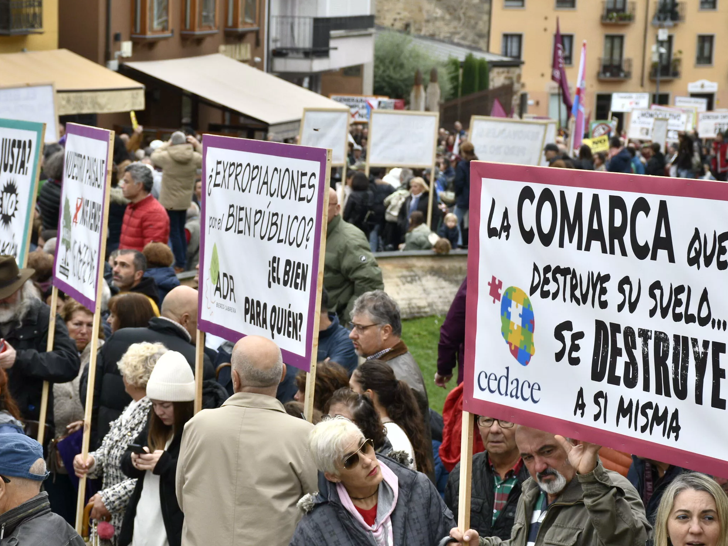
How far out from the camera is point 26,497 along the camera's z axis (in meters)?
4.38

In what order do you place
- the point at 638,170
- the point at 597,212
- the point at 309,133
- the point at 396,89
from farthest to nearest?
1. the point at 396,89
2. the point at 638,170
3. the point at 309,133
4. the point at 597,212

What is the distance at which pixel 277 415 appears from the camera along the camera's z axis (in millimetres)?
4920

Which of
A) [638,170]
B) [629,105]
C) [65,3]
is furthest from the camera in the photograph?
[629,105]

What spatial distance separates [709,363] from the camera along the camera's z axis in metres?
4.06

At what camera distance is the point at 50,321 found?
7.17 metres

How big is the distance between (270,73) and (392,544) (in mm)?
34530

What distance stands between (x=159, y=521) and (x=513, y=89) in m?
58.8

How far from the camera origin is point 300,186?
5829 millimetres

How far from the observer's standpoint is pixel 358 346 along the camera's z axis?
21.9 feet

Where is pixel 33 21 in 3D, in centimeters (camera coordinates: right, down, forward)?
(-661, -502, 2428)

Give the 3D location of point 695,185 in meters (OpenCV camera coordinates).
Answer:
(1.09, -0.29, 4.04)

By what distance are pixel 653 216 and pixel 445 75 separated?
50.2m

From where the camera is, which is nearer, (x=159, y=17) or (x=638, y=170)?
(x=638, y=170)

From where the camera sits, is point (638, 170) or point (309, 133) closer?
point (309, 133)

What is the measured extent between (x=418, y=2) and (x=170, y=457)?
5864 cm

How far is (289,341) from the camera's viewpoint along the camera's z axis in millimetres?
5822

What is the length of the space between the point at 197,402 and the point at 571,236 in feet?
6.93

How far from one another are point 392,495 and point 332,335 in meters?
2.93

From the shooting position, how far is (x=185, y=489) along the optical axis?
4.99 metres

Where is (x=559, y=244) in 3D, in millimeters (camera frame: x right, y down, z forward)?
(718, -104, 4516)

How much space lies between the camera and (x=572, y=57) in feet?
227

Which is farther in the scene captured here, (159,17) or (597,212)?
(159,17)
